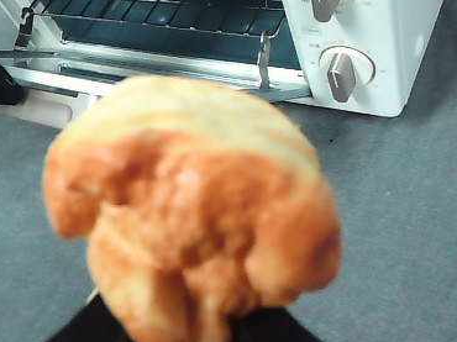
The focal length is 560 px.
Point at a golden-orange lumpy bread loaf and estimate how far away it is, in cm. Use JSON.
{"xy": [197, 190], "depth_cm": 8.0}
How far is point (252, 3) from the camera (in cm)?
47.4
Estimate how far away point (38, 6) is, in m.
0.529
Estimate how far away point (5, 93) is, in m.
0.469
